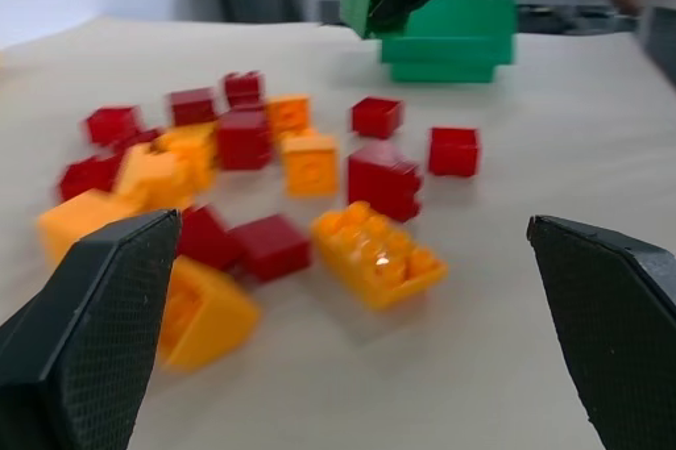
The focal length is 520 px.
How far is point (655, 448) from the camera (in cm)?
6.5
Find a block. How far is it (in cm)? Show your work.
Location: (376, 258)
Endpoints: (345, 282), (399, 228)
Span in pixels = √((399 − 345)² + (282 − 228)²) = 76 px
Actual span ≈ 3.5 cm
Distance from the camera = focal length × actual span / span in pixels = 520 × 3.5 / 76 = 23.9 cm
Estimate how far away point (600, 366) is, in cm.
7.7
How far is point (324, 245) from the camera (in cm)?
24.5
